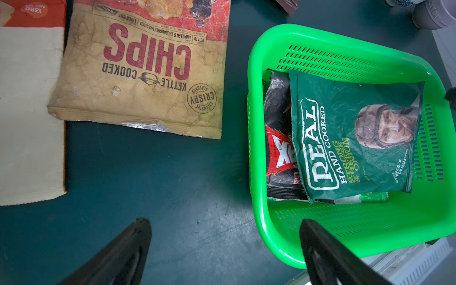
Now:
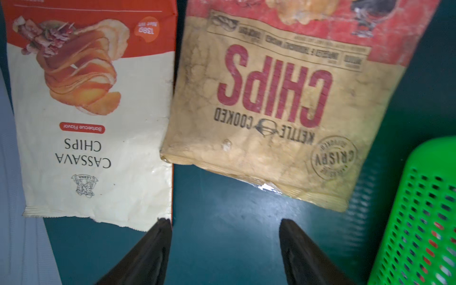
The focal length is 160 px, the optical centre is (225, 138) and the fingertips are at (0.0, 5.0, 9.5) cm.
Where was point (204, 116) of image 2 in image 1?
[93, 69]
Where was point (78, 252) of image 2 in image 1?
out of view
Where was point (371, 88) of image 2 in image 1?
[212, 54]
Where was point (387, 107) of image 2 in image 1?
[224, 65]
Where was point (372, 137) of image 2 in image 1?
[221, 83]
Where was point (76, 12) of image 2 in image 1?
out of view
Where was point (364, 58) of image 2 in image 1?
[204, 38]
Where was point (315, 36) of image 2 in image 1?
[174, 26]
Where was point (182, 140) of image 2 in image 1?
[72, 89]
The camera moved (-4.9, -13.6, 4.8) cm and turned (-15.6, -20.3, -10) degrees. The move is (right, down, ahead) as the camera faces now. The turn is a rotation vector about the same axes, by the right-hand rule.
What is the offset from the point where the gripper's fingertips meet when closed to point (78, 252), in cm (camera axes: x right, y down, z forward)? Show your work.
In image 1: out of view, so can't triangulate
Depth: about 22.0 cm
Right of the camera: about -20.4 cm
Down from the camera: about 14.8 cm
From the fingertips = (right, down, depth) - fingertips = (-20.4, 14.8, 22.0) - (0.0, 5.0, 9.5) = (-20.4, 9.8, 12.5) cm
Between the fingers? no
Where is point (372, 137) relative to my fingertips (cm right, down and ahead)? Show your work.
In image 1: (221, 83)
Lens distortion: small
Without the rotation = (221, 83) rotated by (15.6, 20.3, 10) degrees = (301, 27)
Parallax in y = 27 - 137 = -110 px
Pixels from centre = 27 - 138 = -111 px
Depth = (focal length * move down - pixels from centre * move ahead) / parallax = (160 * (-13.6) - (-111) * 4.8) / (-110) = (-2176 - (-532.8)) / (-110) = -1643.2 / (-110) = 14.9 cm
Right of the camera = (x - centre x) * depth / focal length = (372 - 225) * 14.9 / 160 = 13.7 cm
Down from the camera = (y - centre y) * depth / focal length = (137 - 138) * 14.9 / 160 = -0.1 cm
From the fingertips = (right, down, depth) - fingertips = (13.7, -0.1, 14.9) - (0.0, 5.0, 9.5) = (13.7, -5.1, 5.4) cm
Between the fingers? no
